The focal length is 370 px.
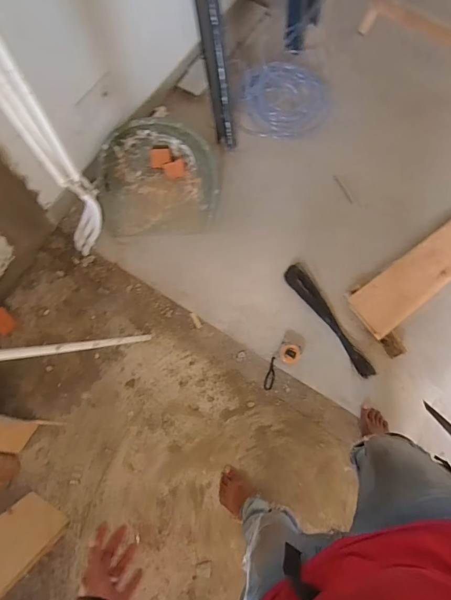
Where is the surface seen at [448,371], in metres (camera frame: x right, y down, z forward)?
(0.755, 0.242, 1.267)

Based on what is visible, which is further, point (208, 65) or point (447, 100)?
point (447, 100)

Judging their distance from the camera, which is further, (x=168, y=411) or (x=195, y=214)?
(x=195, y=214)

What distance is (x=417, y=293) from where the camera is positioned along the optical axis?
4.310 ft

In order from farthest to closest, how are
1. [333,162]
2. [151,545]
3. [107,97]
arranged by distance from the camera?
[333,162]
[107,97]
[151,545]

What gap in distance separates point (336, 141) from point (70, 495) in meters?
1.68

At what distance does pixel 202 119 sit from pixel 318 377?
117.4cm

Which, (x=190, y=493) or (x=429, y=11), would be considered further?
(x=429, y=11)

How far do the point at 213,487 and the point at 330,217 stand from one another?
1073 millimetres

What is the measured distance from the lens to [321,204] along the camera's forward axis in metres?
1.48

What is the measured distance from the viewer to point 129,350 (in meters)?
1.32

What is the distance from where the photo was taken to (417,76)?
1.62 m

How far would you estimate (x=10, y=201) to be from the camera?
47.62 inches

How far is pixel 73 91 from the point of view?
1220mm

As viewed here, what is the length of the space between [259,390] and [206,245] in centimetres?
56.8

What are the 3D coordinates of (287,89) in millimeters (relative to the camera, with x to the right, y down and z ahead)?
(270, -917, 1626)

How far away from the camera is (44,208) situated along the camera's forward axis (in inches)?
51.90

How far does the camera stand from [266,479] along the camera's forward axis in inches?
47.52

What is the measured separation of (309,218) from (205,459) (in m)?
0.95

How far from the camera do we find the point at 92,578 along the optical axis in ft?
1.59

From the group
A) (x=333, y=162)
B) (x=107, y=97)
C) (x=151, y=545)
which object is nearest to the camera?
(x=151, y=545)

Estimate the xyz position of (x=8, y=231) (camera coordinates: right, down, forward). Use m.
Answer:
(-0.738, -0.235, 1.274)

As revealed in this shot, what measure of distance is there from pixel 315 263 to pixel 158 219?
0.63 meters
